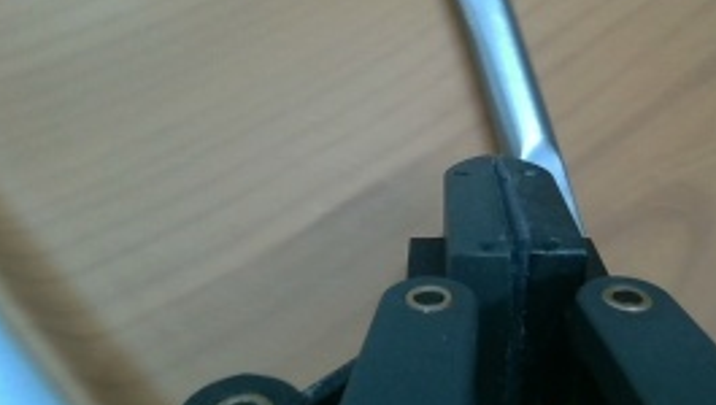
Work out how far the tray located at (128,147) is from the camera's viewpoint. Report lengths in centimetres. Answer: That's 11.2 centimeters.
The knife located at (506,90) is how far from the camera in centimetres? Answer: Roughly 12.5 centimeters from the viewpoint.
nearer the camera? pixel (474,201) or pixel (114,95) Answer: Pixel (474,201) is nearer.
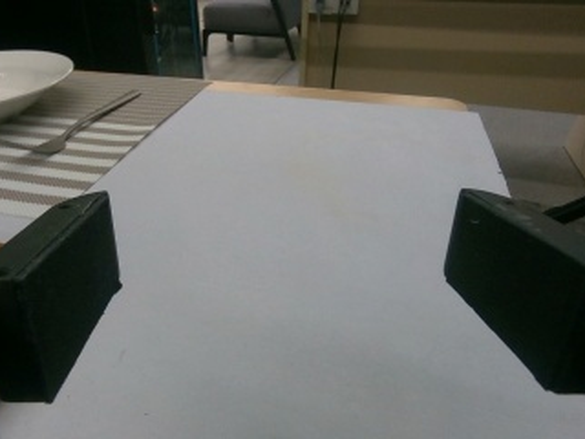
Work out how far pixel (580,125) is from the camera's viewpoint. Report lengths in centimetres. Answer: That's 196.7 centimeters.
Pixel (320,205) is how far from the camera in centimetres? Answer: Roughly 26.0 centimeters from the viewpoint.
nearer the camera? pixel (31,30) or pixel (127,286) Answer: Pixel (127,286) is nearer.
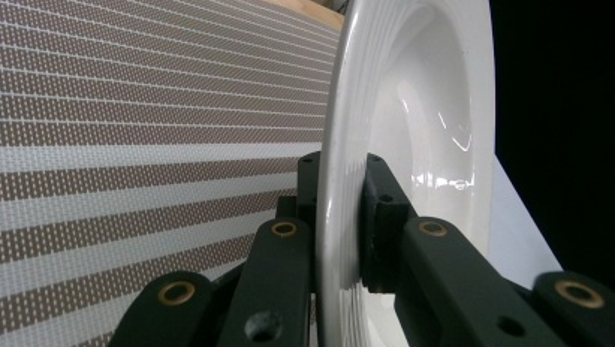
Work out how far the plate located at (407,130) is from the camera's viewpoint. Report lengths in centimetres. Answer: That's 19.0 centimeters.
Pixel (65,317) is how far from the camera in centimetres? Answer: Roughly 11.4 centimeters from the viewpoint.
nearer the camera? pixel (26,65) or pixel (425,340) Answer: Pixel (425,340) is nearer.
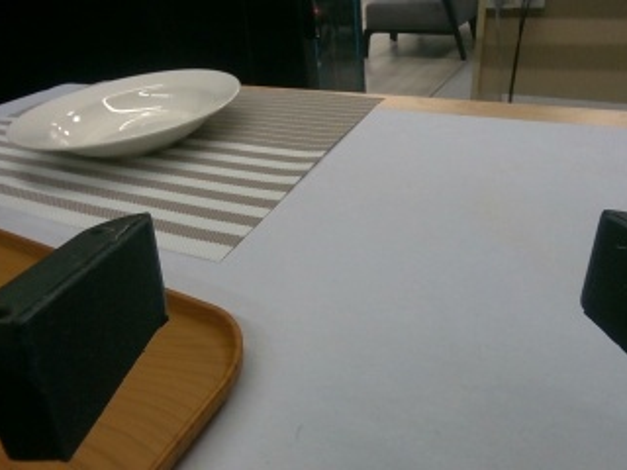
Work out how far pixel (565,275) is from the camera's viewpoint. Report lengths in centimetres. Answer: That's 21.0 centimeters.
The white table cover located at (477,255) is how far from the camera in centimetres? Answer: Roughly 23.2 centimeters from the viewpoint.
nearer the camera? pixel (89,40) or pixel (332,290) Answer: Pixel (332,290) is nearer.
